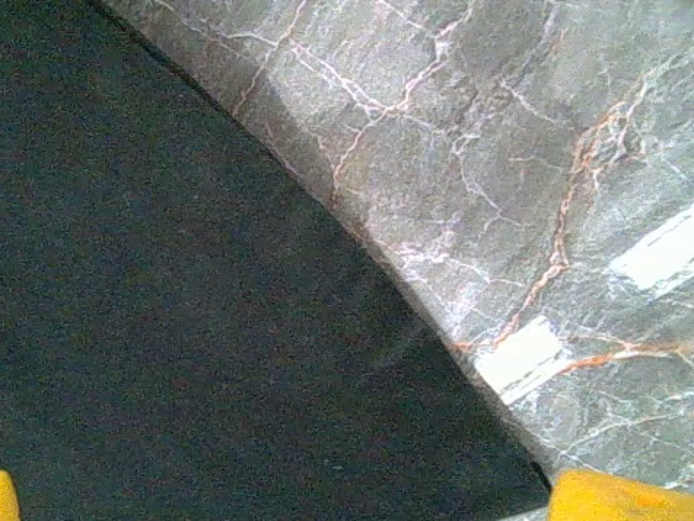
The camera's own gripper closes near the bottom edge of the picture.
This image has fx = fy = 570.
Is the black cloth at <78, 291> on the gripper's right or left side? Left!
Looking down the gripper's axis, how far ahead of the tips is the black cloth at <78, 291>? Around 3.8 in to go.
